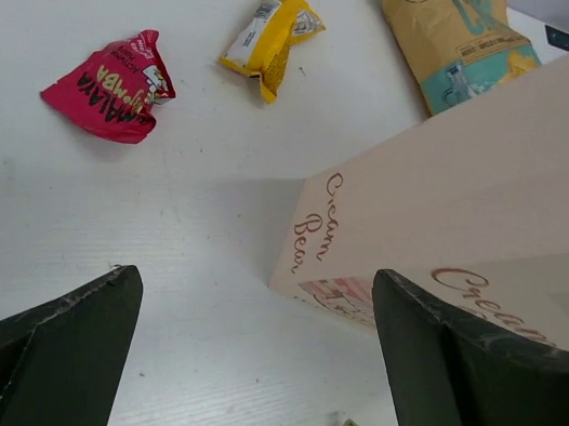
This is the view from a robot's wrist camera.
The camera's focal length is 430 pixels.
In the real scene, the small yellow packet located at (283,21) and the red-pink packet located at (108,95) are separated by 16.8 centimeters, point to point.
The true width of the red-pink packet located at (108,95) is 8.0 centimeters.
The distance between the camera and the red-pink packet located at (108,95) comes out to 31.0 centimeters.
